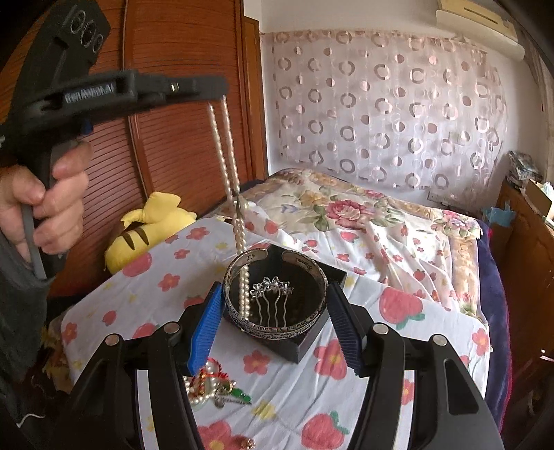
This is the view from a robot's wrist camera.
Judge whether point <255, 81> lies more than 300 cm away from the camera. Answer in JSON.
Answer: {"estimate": false}
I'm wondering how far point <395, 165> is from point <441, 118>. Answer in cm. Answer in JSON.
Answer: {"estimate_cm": 64.9}
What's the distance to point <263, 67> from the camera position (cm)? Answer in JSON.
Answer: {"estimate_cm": 173.2}
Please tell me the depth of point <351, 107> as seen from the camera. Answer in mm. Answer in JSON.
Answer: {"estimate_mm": 1569}
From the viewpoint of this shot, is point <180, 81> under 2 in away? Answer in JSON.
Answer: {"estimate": false}
